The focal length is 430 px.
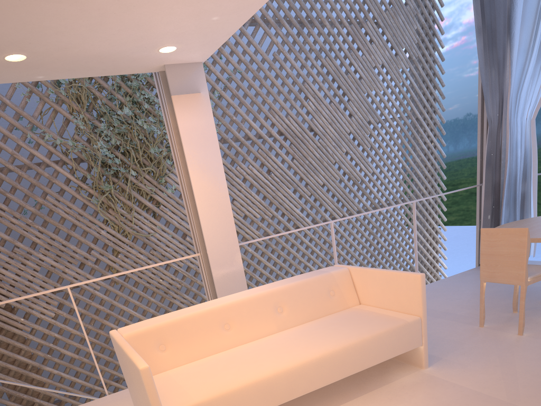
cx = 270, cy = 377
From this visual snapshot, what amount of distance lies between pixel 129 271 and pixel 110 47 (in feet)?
2.47

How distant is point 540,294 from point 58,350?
296cm

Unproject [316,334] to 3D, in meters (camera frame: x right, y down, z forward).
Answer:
(0.16, -0.15, 1.50)

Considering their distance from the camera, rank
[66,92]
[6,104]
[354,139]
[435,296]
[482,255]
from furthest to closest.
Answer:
[354,139], [66,92], [6,104], [435,296], [482,255]

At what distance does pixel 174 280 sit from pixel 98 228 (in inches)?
26.6

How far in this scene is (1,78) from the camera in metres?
1.40

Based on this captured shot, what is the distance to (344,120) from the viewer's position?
12.9ft

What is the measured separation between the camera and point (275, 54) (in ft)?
11.2

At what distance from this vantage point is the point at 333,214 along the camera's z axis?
4139 mm

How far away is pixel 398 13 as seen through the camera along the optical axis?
400 centimetres

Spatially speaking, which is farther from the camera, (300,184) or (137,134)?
(300,184)

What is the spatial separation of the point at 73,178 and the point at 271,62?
6.07 feet

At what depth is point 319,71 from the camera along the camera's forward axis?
12.1 ft

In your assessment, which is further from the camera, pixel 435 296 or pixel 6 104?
pixel 6 104

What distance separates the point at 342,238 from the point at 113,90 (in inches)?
92.1

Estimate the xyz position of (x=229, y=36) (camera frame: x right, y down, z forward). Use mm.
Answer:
(-136, -1115, 1422)

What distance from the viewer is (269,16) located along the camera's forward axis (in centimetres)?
332

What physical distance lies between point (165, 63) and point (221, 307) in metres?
0.91

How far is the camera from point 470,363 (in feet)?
5.15

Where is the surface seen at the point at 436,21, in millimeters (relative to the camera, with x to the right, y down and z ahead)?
(1631, -3503, 4280)

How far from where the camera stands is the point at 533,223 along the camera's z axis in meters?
1.96

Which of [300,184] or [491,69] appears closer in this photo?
[491,69]

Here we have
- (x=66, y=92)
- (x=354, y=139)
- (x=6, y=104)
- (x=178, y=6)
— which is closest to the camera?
(x=178, y=6)
